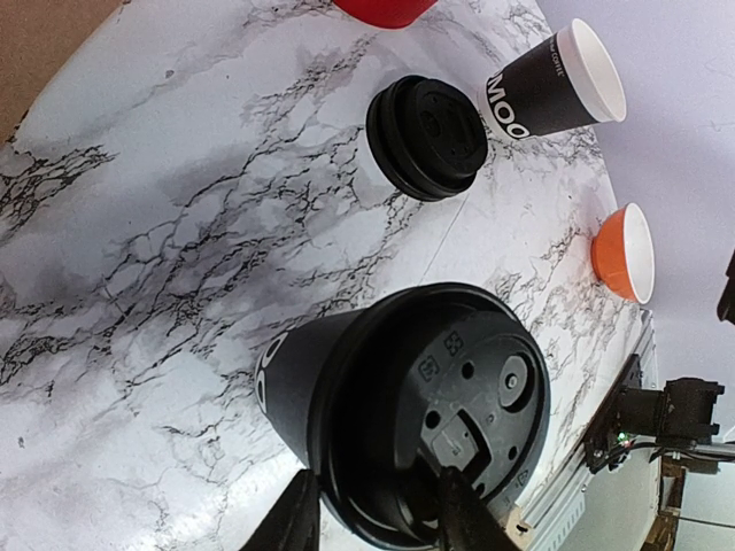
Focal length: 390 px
Prompt: Estimate the extra distance from the camera to the surface at x=387, y=172 compared with the surface at x=41, y=180. Use inches. Return JSON.
Response: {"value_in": 4.3}

Prompt: depth of the surface at x=649, y=87
Use inches. Return JSON.
Response: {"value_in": 16.4}

Prompt: Now determine: the surface at x=532, y=365 or the surface at x=543, y=57, which is farther from the camera? Return JSON.
Response: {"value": "surface at x=543, y=57"}

Prompt: how far between the surface at x=649, y=87 and the surface at x=577, y=330
Use inches. Return JSON.
Response: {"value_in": 15.1}

Prompt: Estimate the distance between the camera and the surface at x=577, y=330. Use inches. Return JSON.
Response: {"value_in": 14.8}

Prompt: Based on this photo, what's the distance between the surface at x=532, y=365 and the surface at x=41, y=180? Use inches. Return JSON.
Response: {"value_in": 8.7}

Prompt: Estimate how far the surface at x=543, y=57 lies from the surface at x=215, y=501 in the physical scene. Use inches. Return JSON.
Response: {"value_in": 14.1}

Prompt: Find the depth of the surface at x=215, y=501. Use inches. Return JSON.
Response: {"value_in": 6.6}

